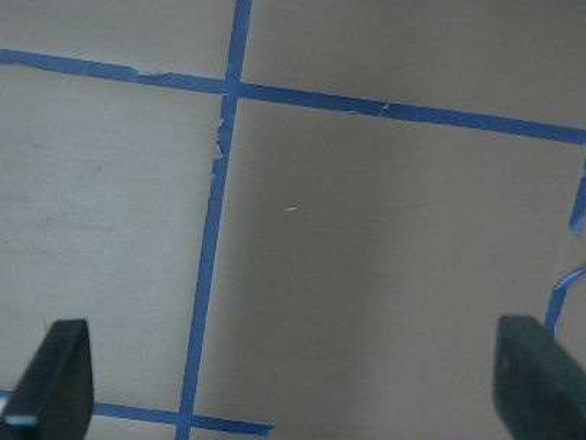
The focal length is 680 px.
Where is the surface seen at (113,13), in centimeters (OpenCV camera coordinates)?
(-11.2, -12.9, 40.8)

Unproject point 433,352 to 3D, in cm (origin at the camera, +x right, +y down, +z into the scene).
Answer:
(9.7, 9.1, 48.3)

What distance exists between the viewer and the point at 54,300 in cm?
45.7

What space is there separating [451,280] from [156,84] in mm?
236

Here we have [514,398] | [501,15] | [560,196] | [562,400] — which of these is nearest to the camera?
[562,400]

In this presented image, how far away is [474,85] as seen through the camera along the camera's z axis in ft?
1.425

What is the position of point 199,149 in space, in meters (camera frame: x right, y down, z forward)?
(-0.061, -0.046, 0.435)

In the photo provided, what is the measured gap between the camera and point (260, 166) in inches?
17.34

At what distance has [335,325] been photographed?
18.64 inches

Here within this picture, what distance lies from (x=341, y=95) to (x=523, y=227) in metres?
0.150

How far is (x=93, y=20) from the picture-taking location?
409 mm

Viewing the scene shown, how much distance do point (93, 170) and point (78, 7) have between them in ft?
0.342

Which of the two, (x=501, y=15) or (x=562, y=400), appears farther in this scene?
(x=501, y=15)

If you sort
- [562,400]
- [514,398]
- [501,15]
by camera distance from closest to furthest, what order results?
[562,400] < [514,398] < [501,15]

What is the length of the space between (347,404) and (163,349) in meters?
0.135

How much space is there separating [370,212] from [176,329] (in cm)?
15.5

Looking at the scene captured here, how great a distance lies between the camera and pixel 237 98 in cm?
42.8

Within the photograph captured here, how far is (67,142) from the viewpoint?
0.428m

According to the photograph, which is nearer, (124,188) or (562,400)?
(562,400)

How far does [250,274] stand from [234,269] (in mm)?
11

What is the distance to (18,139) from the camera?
42.5cm

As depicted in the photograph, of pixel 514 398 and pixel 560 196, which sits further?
pixel 560 196

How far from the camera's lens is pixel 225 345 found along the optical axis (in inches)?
18.63
